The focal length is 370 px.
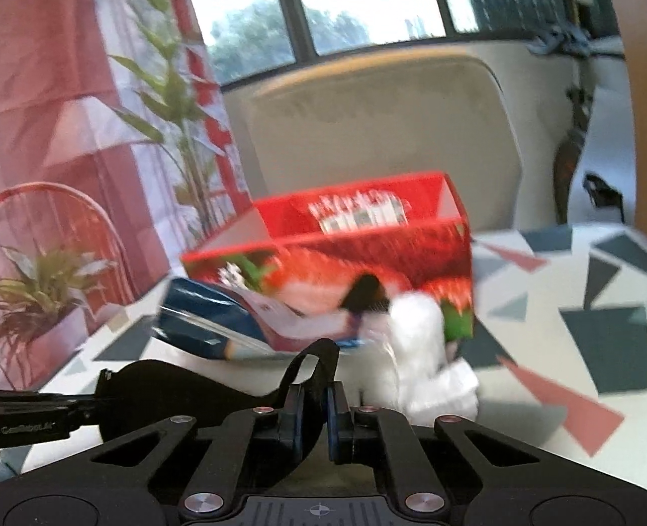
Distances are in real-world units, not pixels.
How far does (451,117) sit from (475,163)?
98 millimetres

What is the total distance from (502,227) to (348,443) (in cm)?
70.1

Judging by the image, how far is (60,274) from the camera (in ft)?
1.896

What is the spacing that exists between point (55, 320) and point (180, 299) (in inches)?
19.93

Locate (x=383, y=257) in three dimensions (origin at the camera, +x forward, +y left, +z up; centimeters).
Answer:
(36.4, -5.9, 0.6)

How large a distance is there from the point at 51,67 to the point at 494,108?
0.832m

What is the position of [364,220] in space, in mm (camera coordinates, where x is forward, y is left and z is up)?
(594, -65, 69)

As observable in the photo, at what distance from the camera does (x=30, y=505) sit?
3.9 centimetres

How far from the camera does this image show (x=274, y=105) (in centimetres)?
58.2

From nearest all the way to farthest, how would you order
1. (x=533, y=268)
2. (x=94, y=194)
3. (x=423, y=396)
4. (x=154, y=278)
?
(x=423, y=396), (x=533, y=268), (x=94, y=194), (x=154, y=278)

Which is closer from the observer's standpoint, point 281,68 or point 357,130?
point 357,130

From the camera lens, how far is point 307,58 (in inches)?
72.75

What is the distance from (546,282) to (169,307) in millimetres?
450

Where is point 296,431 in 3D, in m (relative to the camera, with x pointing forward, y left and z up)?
(0.088, 0.007, -0.042)

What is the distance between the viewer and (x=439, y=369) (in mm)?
272

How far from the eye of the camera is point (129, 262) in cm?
74.4

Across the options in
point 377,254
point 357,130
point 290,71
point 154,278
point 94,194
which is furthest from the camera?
point 290,71

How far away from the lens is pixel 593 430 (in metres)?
0.220

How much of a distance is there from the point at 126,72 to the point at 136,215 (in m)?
0.359

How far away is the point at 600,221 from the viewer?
1.003 meters

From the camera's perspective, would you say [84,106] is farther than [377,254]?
Yes

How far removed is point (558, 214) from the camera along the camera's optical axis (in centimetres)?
158.8

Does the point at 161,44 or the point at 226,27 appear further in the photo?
the point at 226,27
